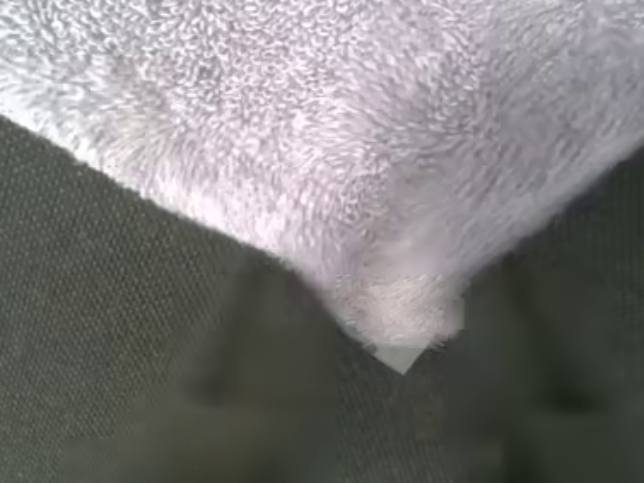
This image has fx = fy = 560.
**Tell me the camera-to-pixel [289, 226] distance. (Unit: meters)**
0.114 m

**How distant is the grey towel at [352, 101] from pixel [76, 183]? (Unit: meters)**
0.063 m

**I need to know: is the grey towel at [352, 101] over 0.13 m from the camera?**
No

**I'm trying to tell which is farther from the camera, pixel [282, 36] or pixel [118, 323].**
Pixel [118, 323]

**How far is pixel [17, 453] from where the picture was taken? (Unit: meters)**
0.164 m

